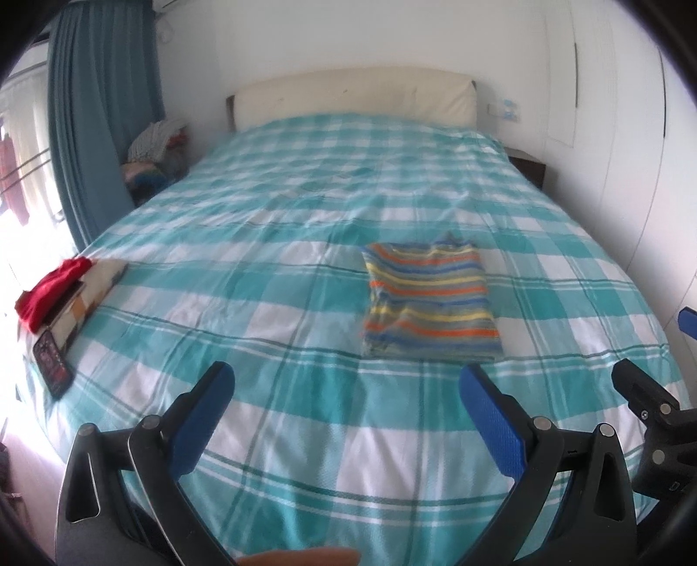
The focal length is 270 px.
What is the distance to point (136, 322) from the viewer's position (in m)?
0.393

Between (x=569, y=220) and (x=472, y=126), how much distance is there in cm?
116.9

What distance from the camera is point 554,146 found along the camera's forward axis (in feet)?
4.269

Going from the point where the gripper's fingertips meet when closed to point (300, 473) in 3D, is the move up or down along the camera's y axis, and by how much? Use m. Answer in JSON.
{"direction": "down", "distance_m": 0.150}

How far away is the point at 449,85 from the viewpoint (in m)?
1.236

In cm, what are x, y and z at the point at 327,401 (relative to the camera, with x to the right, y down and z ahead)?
(-2.0, 13.0, 28.5)

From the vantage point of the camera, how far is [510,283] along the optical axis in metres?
0.398

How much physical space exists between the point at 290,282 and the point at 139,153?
2046 millimetres

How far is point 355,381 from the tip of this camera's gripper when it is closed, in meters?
0.187

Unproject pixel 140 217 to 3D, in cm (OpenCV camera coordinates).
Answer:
(-87.1, -29.6, 86.7)

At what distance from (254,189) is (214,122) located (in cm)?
147.2

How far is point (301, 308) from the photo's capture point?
40.5 cm

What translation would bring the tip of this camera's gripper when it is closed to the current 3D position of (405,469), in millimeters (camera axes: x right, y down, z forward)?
(59, 143, 82)

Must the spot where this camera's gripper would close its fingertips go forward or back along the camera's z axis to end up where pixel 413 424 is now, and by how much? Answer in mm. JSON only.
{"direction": "forward", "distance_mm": 118}

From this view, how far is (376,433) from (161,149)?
2.302m

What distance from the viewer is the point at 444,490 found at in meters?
0.188

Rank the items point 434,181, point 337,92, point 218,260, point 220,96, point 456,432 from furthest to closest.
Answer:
point 220,96 > point 337,92 > point 434,181 > point 218,260 > point 456,432

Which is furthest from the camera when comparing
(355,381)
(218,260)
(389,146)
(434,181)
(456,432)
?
(389,146)

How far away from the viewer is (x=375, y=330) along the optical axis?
33.3 centimetres

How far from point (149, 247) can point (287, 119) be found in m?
1.302

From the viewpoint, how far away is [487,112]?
4.643 feet

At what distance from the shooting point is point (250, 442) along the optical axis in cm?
24.2

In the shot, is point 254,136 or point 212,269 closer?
point 212,269

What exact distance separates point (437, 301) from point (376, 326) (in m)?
0.107

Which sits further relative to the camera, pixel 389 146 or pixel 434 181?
pixel 389 146

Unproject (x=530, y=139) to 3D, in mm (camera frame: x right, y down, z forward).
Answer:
(1403, -1117, 1439)

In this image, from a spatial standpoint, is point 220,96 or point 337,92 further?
point 220,96
